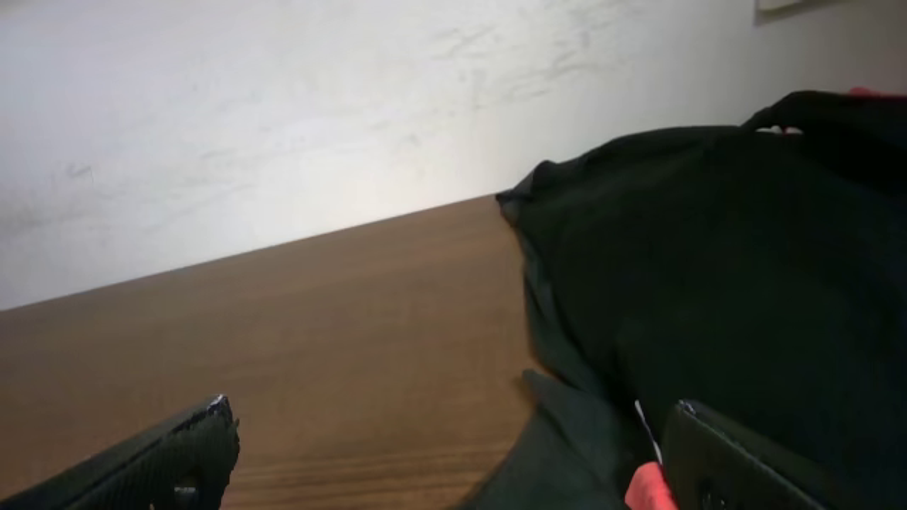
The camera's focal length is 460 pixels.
**Question:** Need the left-right offset of the garment at 713,235 wrt the fingertips. Measure in mm. Use signs: + is right.
**Answer:** +220

**Question:** What's the distance to the garment at 713,235 from the camera position? Measure in mm.
**Answer:** 385

